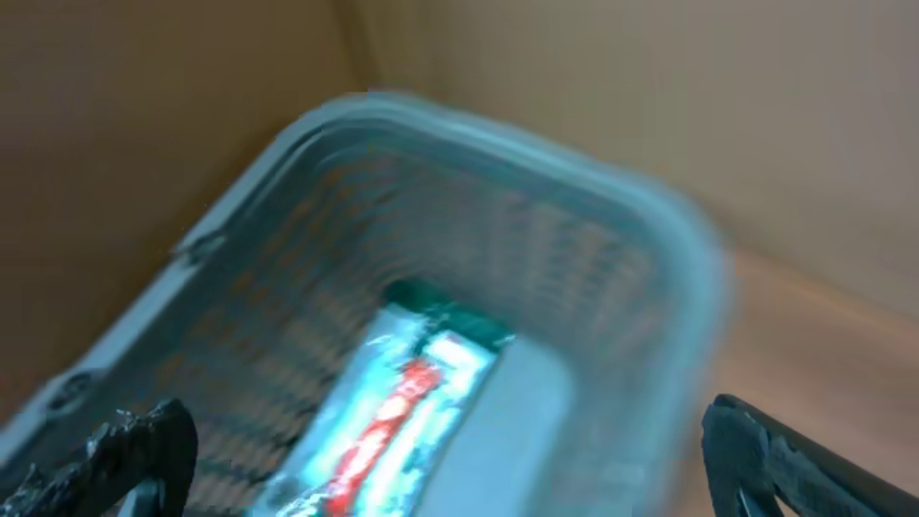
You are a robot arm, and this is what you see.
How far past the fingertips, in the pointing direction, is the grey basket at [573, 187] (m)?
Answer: 0.205 metres
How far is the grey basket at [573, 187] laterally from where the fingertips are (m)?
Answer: 0.070 metres to the right
